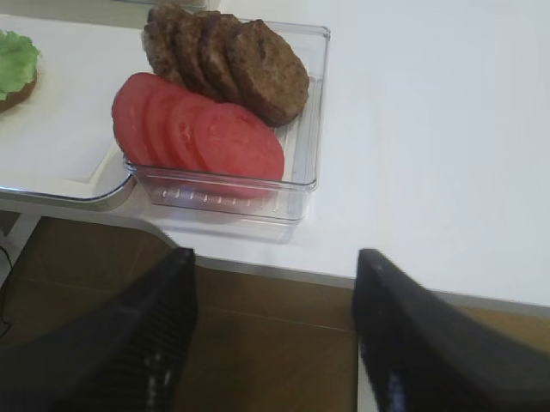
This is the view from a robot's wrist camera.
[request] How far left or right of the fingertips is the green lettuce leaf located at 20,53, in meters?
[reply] 0.234 meters left.
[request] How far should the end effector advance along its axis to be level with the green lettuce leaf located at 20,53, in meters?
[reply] Roughly 0.306 meters ahead of the tips.
